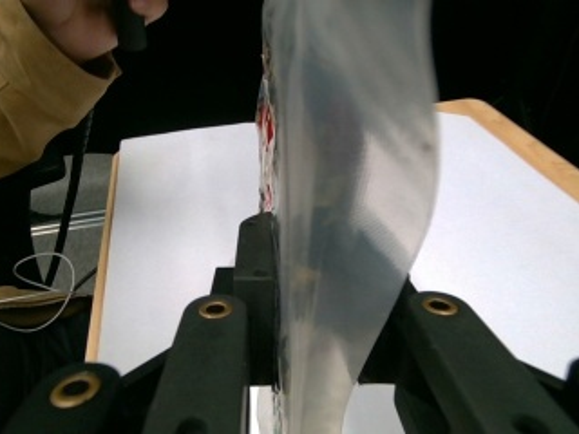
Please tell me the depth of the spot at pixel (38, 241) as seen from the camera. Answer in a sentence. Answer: The spot at pixel (38, 241) sits 51.9 inches from the camera.
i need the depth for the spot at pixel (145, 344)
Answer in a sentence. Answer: In this image, the depth of the spot at pixel (145, 344) is roughly 12.5 inches.
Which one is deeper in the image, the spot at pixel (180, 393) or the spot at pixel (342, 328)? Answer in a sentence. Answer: Comparing the spot at pixel (180, 393) and the spot at pixel (342, 328), the more distant object is the spot at pixel (342, 328).
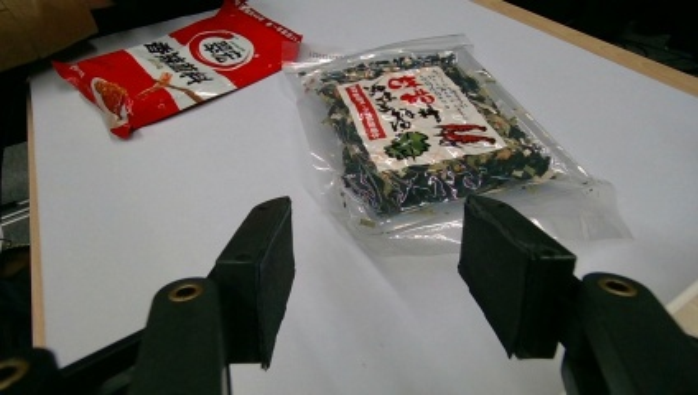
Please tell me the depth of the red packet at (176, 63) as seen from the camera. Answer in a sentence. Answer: The red packet at (176, 63) sits 14.5 inches from the camera.
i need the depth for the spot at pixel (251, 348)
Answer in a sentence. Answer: In this image, the depth of the spot at pixel (251, 348) is roughly 2.9 inches.
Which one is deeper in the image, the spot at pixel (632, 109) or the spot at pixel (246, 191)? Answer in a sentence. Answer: Comparing the spot at pixel (632, 109) and the spot at pixel (246, 191), the more distant object is the spot at pixel (632, 109).
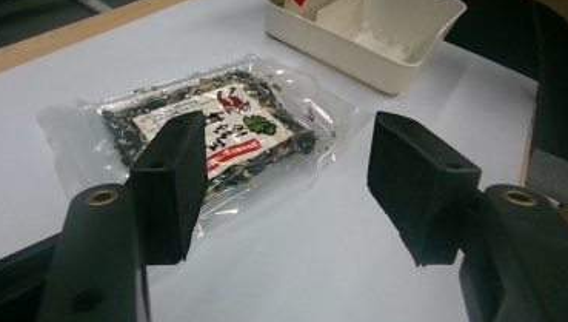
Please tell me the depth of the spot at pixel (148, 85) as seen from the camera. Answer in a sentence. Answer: The spot at pixel (148, 85) sits 14.2 inches from the camera.
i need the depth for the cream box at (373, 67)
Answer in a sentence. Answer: In this image, the depth of the cream box at (373, 67) is roughly 16.0 inches.
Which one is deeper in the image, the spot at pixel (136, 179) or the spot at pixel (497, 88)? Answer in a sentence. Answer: Comparing the spot at pixel (136, 179) and the spot at pixel (497, 88), the more distant object is the spot at pixel (497, 88).
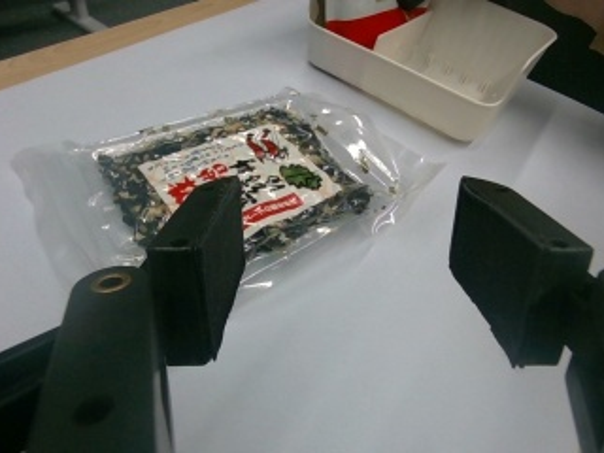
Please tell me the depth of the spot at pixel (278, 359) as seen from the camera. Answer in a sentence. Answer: The spot at pixel (278, 359) sits 9.6 inches from the camera.
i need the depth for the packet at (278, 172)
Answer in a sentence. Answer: In this image, the depth of the packet at (278, 172) is roughly 12.7 inches.
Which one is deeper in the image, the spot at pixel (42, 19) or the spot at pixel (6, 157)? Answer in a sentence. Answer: Comparing the spot at pixel (42, 19) and the spot at pixel (6, 157), the more distant object is the spot at pixel (42, 19).
